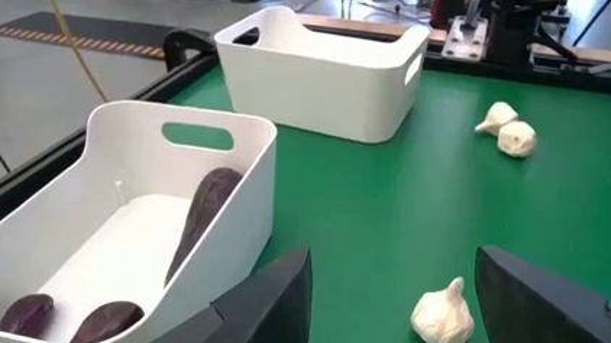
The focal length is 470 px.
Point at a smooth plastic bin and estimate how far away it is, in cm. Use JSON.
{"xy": [102, 246], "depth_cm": 33.2}
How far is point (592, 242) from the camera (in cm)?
35.2
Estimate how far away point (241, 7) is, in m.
3.83
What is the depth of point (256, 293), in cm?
8.0
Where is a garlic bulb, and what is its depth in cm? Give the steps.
Pixel: (443, 317)
Opposite edges: (412, 323), (468, 309)
Apparent size = sqrt((468 - 412)^2 + (323 - 309)^2) = 58 px
Physical size ≈ 3.3 cm
Depth = focal length * physical size / apparent size = 470 * 3.3 / 58 = 26.7 cm
